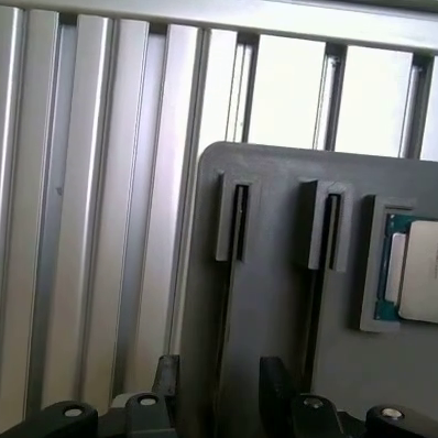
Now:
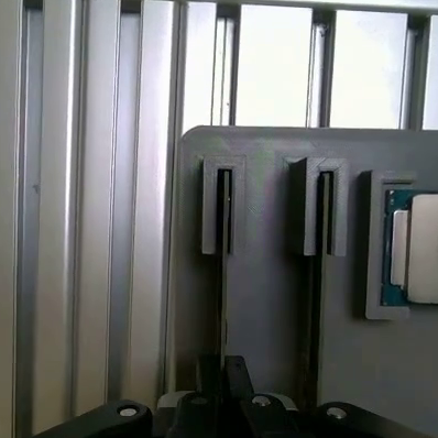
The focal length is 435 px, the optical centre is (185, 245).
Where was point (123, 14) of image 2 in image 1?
[150, 36]
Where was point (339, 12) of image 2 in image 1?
[350, 47]
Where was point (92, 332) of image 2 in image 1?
[103, 329]
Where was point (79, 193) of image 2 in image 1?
[100, 197]
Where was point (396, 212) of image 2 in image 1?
[395, 235]
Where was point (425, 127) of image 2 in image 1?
[424, 156]
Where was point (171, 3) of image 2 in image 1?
[195, 29]
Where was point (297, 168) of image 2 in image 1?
[308, 188]
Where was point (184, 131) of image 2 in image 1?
[202, 146]
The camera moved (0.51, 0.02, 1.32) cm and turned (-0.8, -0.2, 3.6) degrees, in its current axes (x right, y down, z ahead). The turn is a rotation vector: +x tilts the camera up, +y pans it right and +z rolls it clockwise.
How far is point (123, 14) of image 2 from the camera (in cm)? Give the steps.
Match in image 1: (150, 36)
Lens distortion: small
With the camera's turn undone = (150, 36) rotated by (0.8, 0.2, -3.6) degrees = (138, 31)
Disparity in y = 31 − 14 = 17 px
Pixels from centre = 31 − 245 = -214 px
Depth = (focal length × move down − pixels from centre × move ahead) / disparity = (435 × 0.02 − (-214) × 1.32) / 17 = (8.7 − (-282.48)) / 17 = 291.18 / 17 = 17.1 cm
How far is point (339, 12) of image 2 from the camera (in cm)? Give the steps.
Match in image 1: (350, 47)
Lens distortion: small
With the camera's turn undone = (350, 47) rotated by (0.8, 0.2, -3.6) degrees = (340, 29)
Disparity in y = 29 − 12 = 17 px
Pixels from centre = 29 − 245 = -216 px
Depth = (focal length × move down − pixels from centre × move ahead) / disparity = (435 × 0.02 − (-216) × 1.32) / 17 = (8.7 − (-285.12)) / 17 = 293.82 / 17 = 17.3 cm
